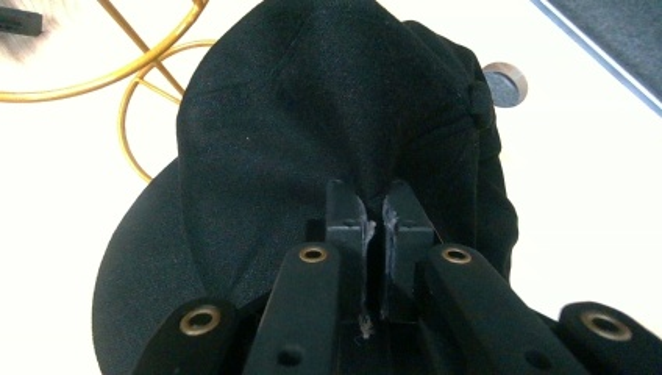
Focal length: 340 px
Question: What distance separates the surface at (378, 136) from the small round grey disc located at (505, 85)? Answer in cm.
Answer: approx 29.2 centimeters

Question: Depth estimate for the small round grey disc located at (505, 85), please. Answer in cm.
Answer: The depth is 33.7 centimeters.

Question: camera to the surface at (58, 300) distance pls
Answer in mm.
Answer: The camera is 300 millimeters from the surface at (58, 300).

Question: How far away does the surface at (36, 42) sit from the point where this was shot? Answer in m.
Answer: Its depth is about 0.354 meters.

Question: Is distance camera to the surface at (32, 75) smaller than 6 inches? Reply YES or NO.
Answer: NO.

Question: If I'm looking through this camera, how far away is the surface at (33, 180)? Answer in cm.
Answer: 32.2 centimeters, roughly.

